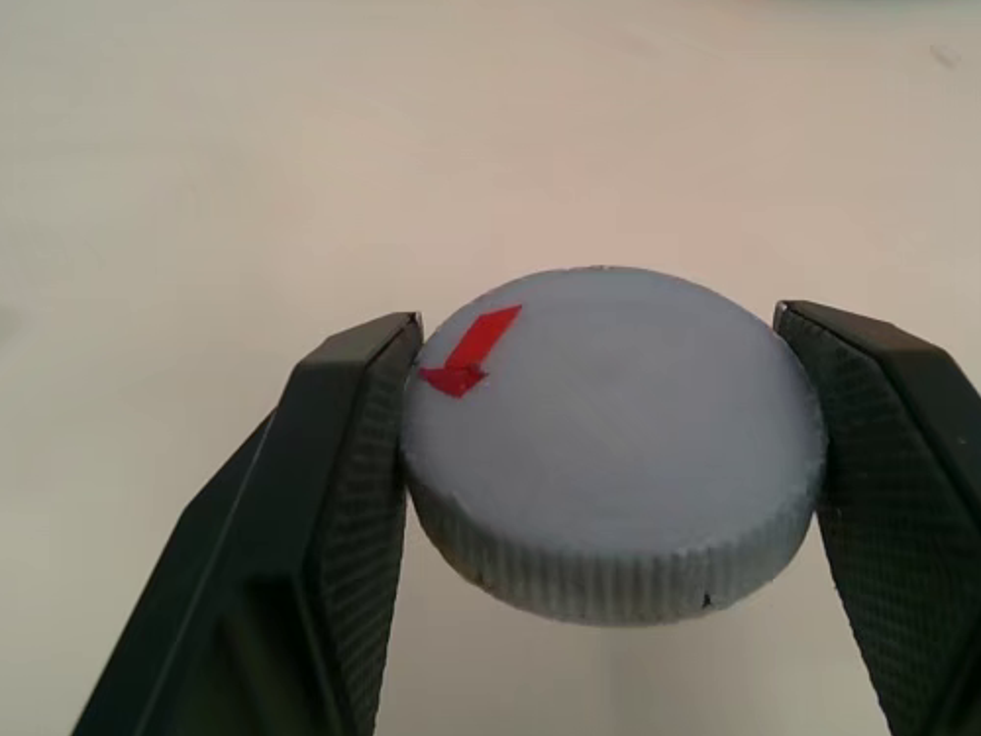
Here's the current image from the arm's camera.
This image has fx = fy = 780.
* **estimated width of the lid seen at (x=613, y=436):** 4 cm
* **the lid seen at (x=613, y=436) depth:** 8 cm
